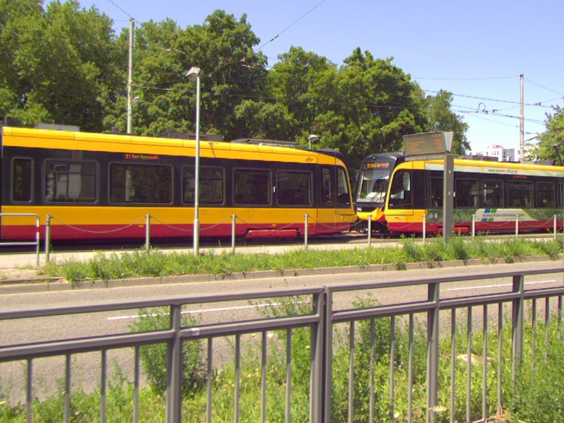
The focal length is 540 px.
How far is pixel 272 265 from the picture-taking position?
38.2ft

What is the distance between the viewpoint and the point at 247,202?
18.6 meters

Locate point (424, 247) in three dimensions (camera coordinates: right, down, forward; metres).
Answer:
(3.68, 0.88, 14.01)

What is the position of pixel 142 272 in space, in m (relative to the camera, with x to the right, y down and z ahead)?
(-2.66, 1.12, 10.28)

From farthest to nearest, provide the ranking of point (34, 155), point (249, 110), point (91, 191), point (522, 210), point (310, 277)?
point (249, 110)
point (522, 210)
point (91, 191)
point (34, 155)
point (310, 277)

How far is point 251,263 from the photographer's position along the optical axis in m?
11.6

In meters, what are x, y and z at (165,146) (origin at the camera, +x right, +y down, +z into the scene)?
(-3.71, -1.99, 16.98)

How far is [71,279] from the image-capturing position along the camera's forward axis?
9493 millimetres

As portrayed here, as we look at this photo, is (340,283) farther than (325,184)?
No

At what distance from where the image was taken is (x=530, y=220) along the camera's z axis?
26.7 metres

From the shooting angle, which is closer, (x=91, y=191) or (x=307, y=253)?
(x=307, y=253)

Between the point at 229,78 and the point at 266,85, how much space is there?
656 centimetres

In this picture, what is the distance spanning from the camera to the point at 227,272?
11.0 meters

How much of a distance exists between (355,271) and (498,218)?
1578 centimetres

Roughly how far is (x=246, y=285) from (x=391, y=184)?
14.7m

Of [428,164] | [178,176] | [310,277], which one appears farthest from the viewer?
[428,164]

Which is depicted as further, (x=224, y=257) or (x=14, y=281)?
(x=224, y=257)

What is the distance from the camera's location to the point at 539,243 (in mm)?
16487

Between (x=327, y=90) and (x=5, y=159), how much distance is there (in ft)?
111

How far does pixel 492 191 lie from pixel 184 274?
877 inches

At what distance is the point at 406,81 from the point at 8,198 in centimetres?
4719

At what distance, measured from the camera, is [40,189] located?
1514 centimetres

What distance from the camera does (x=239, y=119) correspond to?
147ft
